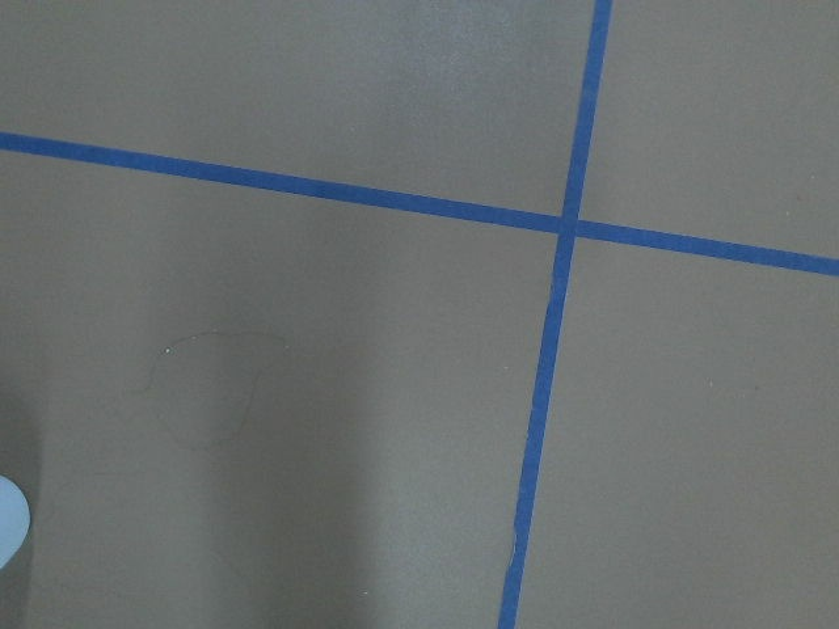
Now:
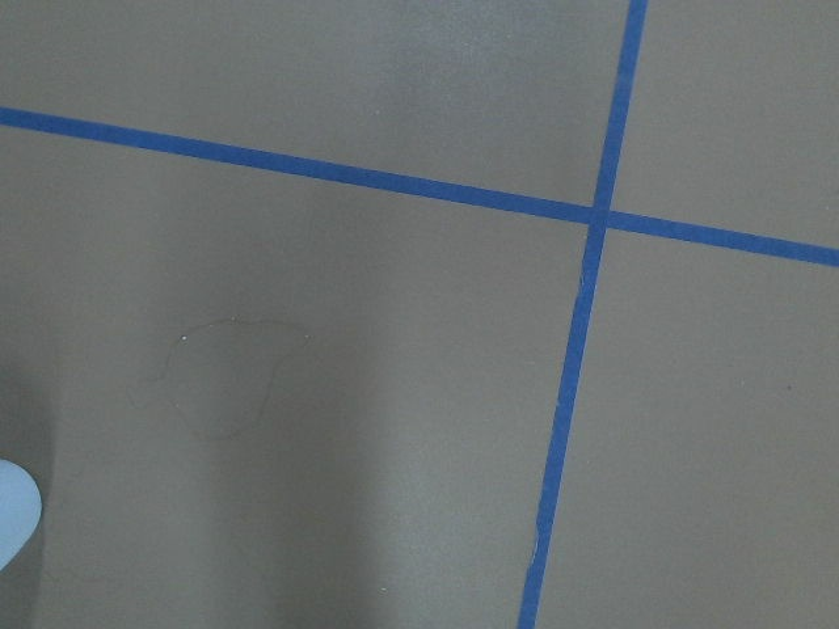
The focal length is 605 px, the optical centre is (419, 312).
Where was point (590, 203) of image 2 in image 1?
[559, 213]
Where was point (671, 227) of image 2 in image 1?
[638, 235]
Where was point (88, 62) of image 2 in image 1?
[72, 85]
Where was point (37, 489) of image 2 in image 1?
[25, 501]
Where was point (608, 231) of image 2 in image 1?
[577, 240]
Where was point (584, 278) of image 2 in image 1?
[555, 285]
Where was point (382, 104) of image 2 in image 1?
[356, 121]
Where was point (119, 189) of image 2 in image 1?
[104, 207]
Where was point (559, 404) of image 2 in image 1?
[533, 408]
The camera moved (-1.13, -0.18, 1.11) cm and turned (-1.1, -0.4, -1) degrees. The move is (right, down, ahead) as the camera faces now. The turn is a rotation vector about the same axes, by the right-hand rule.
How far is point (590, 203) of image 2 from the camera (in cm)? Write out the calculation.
Same point in image 1: (559, 213)
Lens distortion: small
Corrected for the turn = (559, 213) rotated by (1.1, 0.4, 1) degrees = (566, 203)
Disparity in x = 566 - 590 = -24 px
Pixels from centre = 566 - 419 = 147 px
Depth = (focal length * move right - pixels from centre * move ahead) / disparity = (605 * (-1.13) - 147 * 1.11) / (-24) = (-683.65 - 163.17) / (-24) = -846.82 / (-24) = 35.3 cm
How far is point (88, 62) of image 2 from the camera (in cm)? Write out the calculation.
Same point in image 1: (72, 85)
Lens distortion: small
Corrected for the turn = (72, 85) rotated by (1.1, 0.4, 1) degrees = (79, 67)
Disparity in x = 79 - 88 = -9 px, too small to triangulate
Depth by eye ~ 34.2 cm
